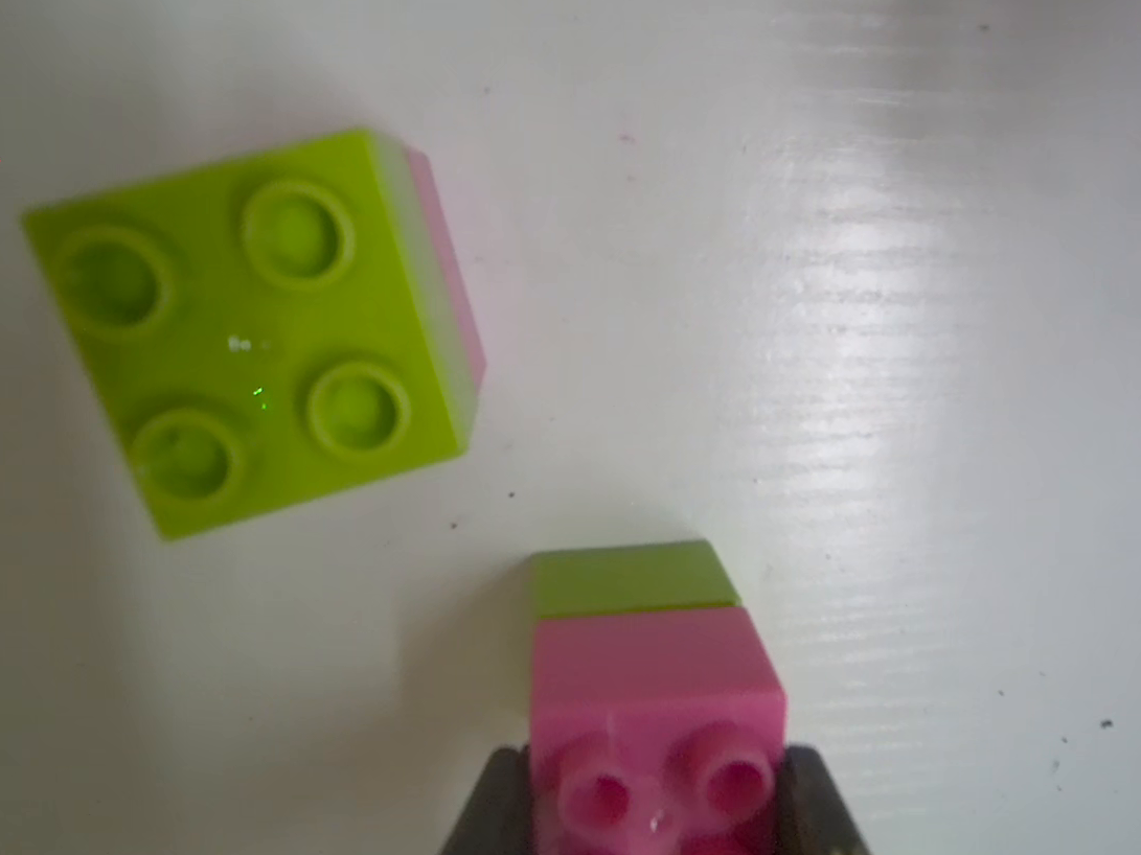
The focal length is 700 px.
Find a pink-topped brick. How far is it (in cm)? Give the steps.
Position in the image: (654, 688)
Edge pixels: (533, 784), (775, 772)
Span in the image = √((775 − 533)² + (784 − 772)²) = 242 px
Actual span ≈ 2.9 cm
Distance from the camera = focal length × actual span ÷ span in the image = 700 × 2.9 ÷ 242 = 8.4 cm
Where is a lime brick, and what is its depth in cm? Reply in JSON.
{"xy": [256, 300], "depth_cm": 6.5}
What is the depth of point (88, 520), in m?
0.103
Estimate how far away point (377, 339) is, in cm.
6.8
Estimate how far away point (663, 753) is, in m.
0.084
